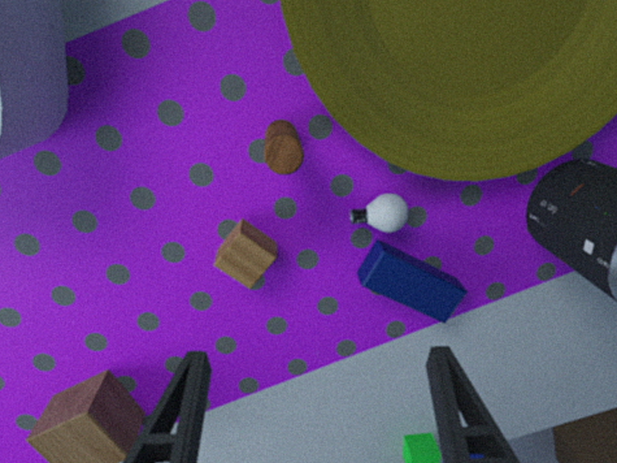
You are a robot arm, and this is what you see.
Need depth of the cylinder @ (x=282, y=147) from the camera. Measure in millimetres. 275 mm
the depth at the block @ (x=411, y=281)? Measure in millimetres. 355 mm
Please give distance of the cube @ (x=246, y=254) from the cylinder @ (x=282, y=147). Measure in millimetres. 90 mm
Distance of the bulb @ (x=382, y=213) from the lens? Measure in millimetres. 337 mm
How far back from the lens is the cube @ (x=246, y=254)? Measure in millimetres. 333 mm
